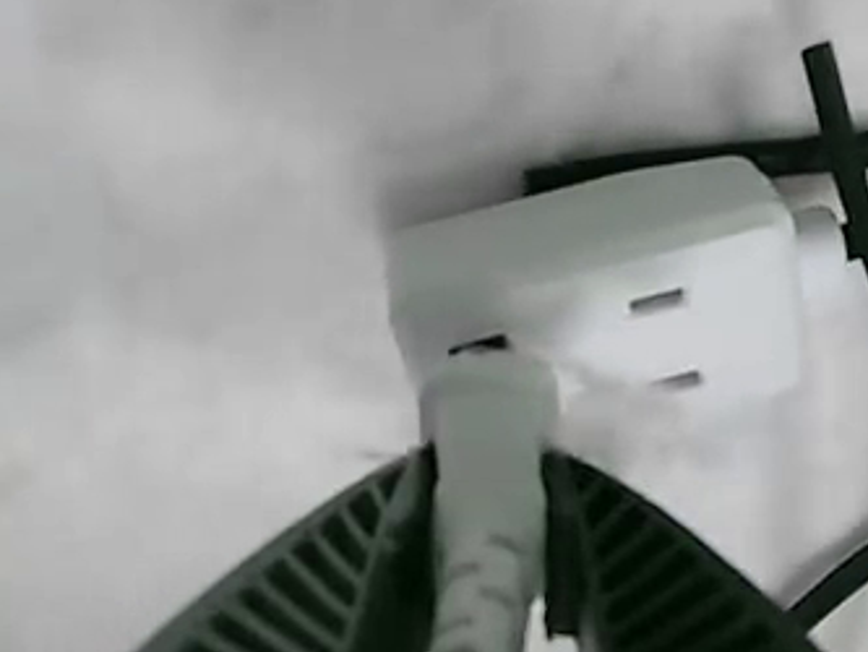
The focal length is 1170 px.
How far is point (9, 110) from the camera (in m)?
0.143
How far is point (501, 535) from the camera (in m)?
0.117
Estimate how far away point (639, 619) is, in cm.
10.2
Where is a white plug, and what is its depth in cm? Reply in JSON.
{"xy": [655, 277], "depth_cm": 13.9}
